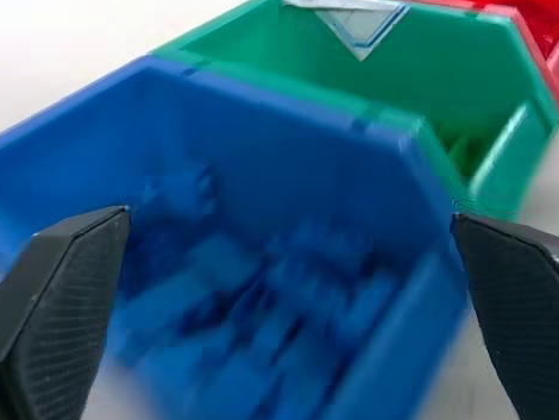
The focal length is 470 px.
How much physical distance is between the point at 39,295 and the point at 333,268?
0.412 feet

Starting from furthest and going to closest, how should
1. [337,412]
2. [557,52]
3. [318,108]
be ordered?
1. [557,52]
2. [318,108]
3. [337,412]

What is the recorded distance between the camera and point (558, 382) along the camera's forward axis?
0.227 ft

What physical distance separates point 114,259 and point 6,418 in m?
0.037

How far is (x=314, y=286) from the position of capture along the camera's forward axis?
171mm

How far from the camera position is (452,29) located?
8.87 inches

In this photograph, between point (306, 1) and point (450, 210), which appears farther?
point (306, 1)

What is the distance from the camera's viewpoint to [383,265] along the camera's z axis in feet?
0.562

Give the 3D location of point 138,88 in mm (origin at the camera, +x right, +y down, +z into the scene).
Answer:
(-63, -54, 206)

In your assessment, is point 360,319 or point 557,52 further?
point 557,52

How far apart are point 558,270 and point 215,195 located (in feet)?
0.539

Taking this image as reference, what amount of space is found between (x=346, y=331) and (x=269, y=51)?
17.5cm

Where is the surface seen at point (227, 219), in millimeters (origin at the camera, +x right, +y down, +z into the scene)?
(-24, 4, 219)

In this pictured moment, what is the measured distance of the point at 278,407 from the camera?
5.45 inches

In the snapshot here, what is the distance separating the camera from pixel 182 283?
7.36 inches

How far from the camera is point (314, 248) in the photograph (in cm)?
18.1

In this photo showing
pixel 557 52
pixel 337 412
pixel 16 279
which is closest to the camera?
pixel 16 279

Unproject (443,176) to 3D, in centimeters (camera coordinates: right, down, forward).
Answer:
(5.4, -1.1, 15.6)

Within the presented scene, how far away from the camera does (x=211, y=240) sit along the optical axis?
209 mm

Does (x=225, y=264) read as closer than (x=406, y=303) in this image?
No

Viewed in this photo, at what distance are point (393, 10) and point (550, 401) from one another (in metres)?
0.209

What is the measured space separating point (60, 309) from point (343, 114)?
11.8 centimetres

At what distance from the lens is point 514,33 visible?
0.212 metres
